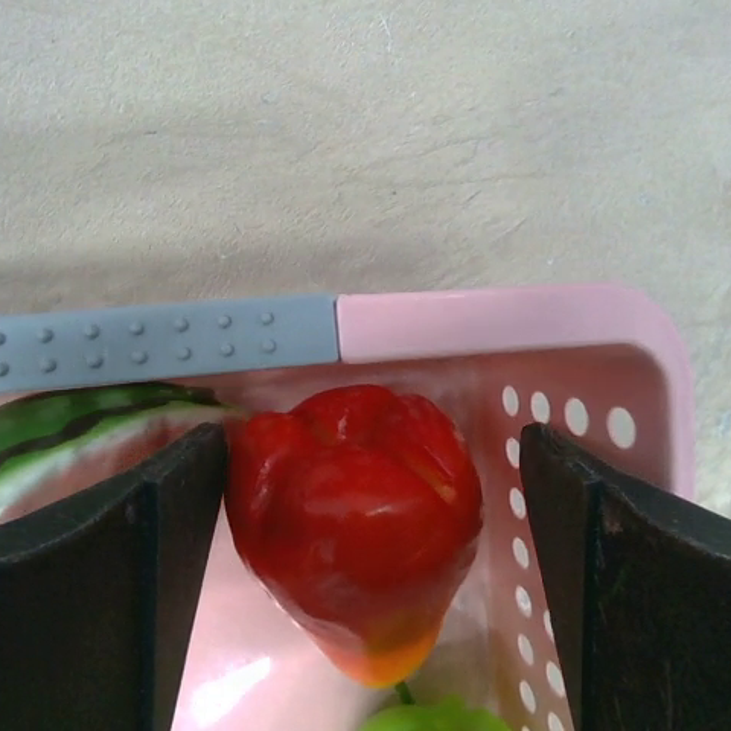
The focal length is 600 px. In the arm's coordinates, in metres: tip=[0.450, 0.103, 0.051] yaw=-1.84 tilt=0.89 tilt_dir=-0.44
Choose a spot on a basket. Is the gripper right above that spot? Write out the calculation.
Basket: at (622, 407)
Spot straight below the gripper: (372, 437)
Error right in the image ≈ 0.042 m
Error up in the image ≈ 0.009 m
Image right, in the arm's axes = (cos(yaw), sin(yaw)) = (cos(-1.84), sin(-1.84)) = (-0.266, -0.964)
Image up, in the arm's axes = (-sin(yaw), cos(yaw)) = (0.964, -0.266)
Move = error right * image right + error up * image up = 0.042 * (-0.266, -0.964) + 0.009 * (0.964, -0.266) = (-0.002, -0.043) m
Goal = tip + move = (0.450, 0.103) + (-0.002, -0.043) = (0.448, 0.060) m
Length of the move = sqrt((-0.002)^2 + (-0.043)^2) = 0.043 m
Lined up (within 0.02 m)? 0.043 >= 0.02, so no
